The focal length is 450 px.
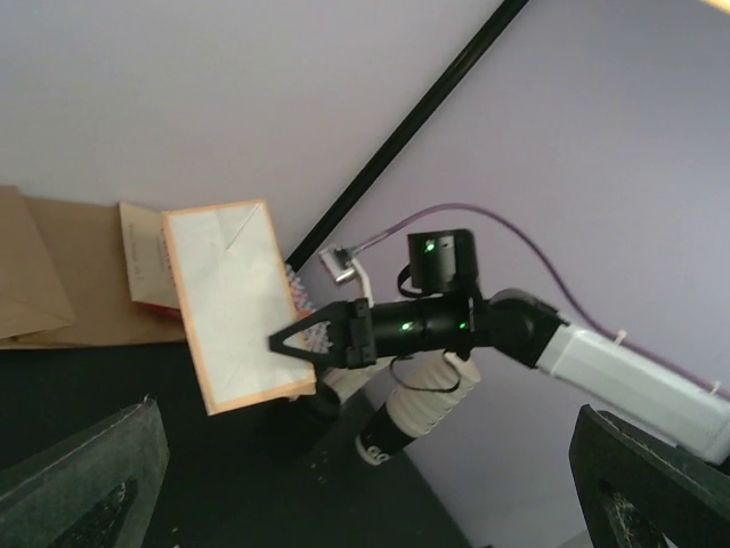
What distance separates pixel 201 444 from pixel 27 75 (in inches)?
19.20

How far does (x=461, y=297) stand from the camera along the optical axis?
0.46 m

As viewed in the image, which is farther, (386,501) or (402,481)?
(402,481)

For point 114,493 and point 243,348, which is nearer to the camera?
point 114,493

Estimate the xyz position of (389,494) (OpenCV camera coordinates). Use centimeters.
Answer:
(3.7, 35.5, 73.0)

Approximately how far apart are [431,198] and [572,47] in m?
0.39

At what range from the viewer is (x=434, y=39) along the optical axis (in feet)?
2.81

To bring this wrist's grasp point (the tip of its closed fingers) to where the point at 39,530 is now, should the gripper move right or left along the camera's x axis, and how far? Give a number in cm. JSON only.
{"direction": "left", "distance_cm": 4.6}

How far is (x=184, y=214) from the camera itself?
0.47 m

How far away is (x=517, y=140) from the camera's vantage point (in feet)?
2.89

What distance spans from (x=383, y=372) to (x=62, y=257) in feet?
1.98

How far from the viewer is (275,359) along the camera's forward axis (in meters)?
0.45

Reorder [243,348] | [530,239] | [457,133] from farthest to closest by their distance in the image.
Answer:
1. [457,133]
2. [530,239]
3. [243,348]

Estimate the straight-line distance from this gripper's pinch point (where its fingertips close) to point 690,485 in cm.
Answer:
5.6

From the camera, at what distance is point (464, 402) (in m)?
0.88

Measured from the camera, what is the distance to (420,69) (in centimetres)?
89.4

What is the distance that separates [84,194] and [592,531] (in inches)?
30.52

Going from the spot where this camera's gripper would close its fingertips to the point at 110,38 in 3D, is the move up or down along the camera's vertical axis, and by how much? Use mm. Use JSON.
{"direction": "up", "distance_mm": 327}

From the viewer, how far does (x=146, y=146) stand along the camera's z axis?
0.68 meters

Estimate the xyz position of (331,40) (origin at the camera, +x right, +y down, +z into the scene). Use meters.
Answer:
(-0.058, -0.387, 0.727)

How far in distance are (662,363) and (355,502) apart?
536mm

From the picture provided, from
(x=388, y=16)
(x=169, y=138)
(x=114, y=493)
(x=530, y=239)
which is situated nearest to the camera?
(x=114, y=493)

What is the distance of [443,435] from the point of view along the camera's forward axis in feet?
2.91

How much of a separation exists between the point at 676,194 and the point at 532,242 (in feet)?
0.79

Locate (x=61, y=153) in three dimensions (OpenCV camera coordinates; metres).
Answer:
(-0.421, -0.171, 0.612)

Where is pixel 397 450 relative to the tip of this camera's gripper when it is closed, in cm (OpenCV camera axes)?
(5.1, 25.3, 64.7)
